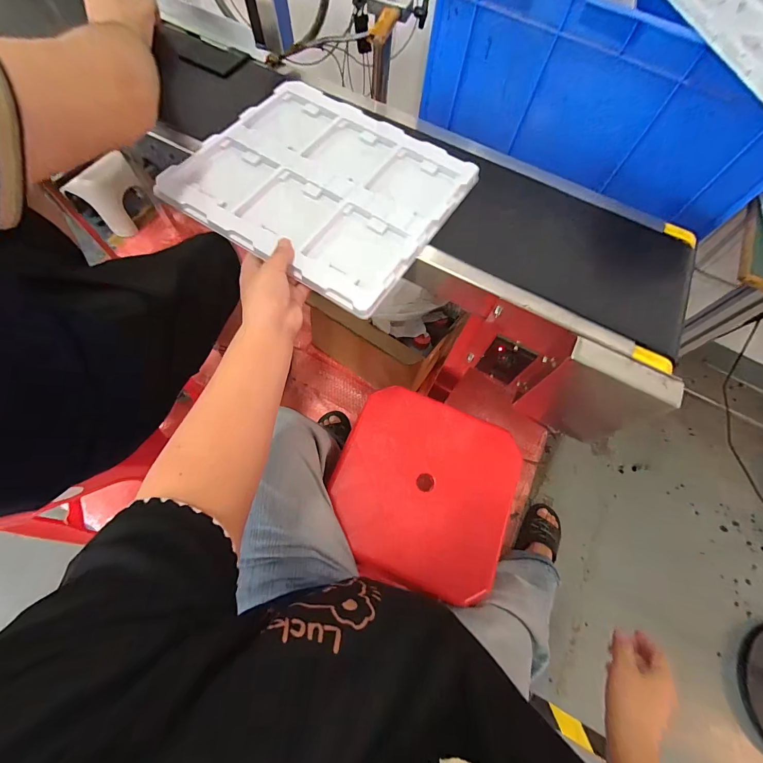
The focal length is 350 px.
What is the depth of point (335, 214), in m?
0.444
